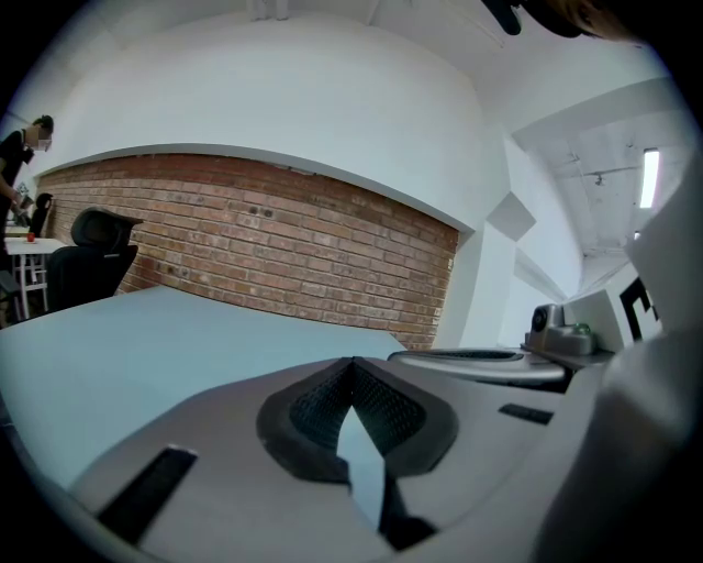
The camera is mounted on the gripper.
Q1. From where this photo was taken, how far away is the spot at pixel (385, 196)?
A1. Approx. 774 millimetres.

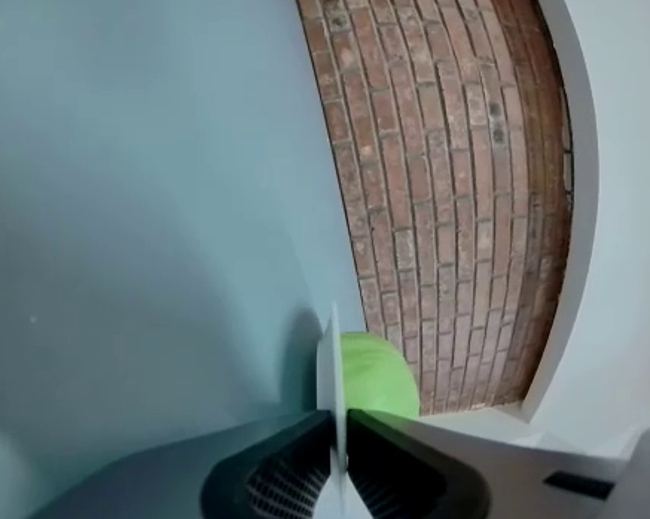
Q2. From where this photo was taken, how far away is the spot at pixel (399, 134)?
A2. Approx. 515 millimetres.

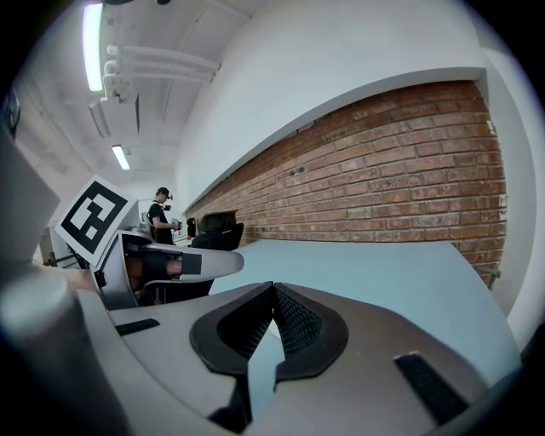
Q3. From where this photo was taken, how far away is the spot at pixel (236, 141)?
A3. Approx. 888 millimetres.

